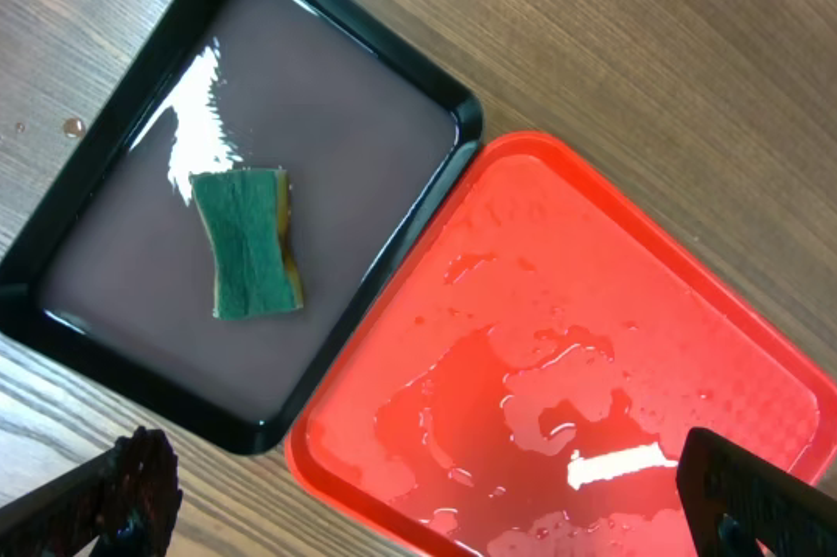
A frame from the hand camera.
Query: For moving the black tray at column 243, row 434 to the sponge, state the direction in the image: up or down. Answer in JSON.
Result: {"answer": "up"}
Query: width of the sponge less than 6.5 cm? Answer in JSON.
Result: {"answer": true}
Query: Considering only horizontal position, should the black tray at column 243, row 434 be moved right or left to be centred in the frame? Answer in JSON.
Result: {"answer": "right"}
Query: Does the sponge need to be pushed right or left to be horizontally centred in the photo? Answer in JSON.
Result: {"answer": "right"}
